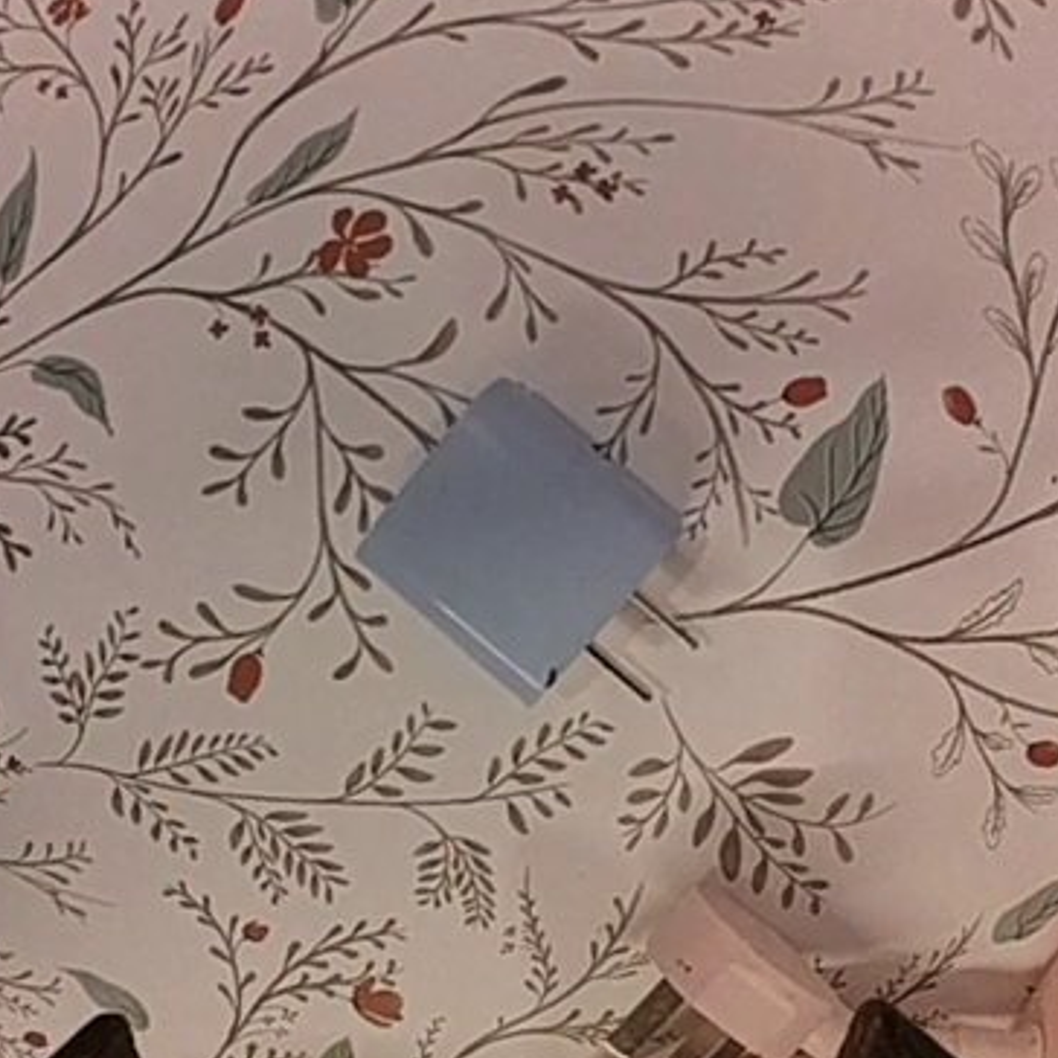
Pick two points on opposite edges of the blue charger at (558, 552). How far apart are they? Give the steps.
Physical size ≈ 4.1 cm
Edge pixels: (471, 655), (628, 472)
Apparent size = √((628 − 471)² + (655 − 472)²) = 241 px
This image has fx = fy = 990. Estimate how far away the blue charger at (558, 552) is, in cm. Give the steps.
Depth = focal length × physical size / apparent size = 990 × 4.1 / 241 = 16.8 cm
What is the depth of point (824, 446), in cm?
17.9
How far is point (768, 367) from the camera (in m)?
0.180
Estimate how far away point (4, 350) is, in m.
0.216
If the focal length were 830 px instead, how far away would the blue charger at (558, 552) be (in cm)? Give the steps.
Depth = focal length × physical size / apparent size = 830 × 4.1 / 241 = 14.1 cm
